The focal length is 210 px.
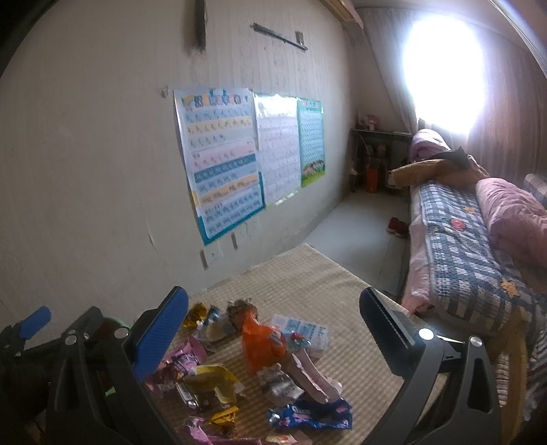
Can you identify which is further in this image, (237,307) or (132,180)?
(132,180)

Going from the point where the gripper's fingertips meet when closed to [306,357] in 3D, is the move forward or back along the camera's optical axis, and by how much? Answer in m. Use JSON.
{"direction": "forward", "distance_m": 0.164}

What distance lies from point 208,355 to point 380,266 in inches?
44.83

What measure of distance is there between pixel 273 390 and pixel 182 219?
0.607m

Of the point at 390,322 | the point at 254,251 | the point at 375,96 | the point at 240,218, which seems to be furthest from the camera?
the point at 375,96

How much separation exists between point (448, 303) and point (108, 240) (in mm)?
880

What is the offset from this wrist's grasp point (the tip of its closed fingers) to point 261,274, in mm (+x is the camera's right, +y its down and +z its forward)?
(-34, 78, 415)

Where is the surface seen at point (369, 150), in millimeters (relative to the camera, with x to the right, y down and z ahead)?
(1109, -935, 2131)

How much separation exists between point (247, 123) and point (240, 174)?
0.760 ft

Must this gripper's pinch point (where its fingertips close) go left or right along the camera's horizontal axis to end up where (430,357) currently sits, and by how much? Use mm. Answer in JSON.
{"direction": "right", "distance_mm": 54}

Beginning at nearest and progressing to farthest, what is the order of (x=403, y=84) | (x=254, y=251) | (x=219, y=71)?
(x=219, y=71)
(x=254, y=251)
(x=403, y=84)

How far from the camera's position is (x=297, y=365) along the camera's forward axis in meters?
0.282

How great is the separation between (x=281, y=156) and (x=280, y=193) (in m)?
0.209

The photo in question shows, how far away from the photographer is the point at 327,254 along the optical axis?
135.0 cm

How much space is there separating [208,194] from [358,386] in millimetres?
746

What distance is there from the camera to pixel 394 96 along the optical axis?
176.0cm

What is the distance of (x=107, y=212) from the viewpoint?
454mm

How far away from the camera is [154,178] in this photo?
1.833ft

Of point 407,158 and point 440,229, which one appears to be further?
point 407,158

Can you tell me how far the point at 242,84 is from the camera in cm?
72.8

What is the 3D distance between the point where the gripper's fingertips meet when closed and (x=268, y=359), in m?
0.241

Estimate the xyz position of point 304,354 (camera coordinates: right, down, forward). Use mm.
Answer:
(50, 202, 299)

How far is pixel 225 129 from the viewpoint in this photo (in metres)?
0.740

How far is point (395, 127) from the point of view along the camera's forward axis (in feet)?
6.485

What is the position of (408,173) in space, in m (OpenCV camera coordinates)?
(0.914, -0.390, 1.181)

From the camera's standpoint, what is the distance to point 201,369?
0.891ft
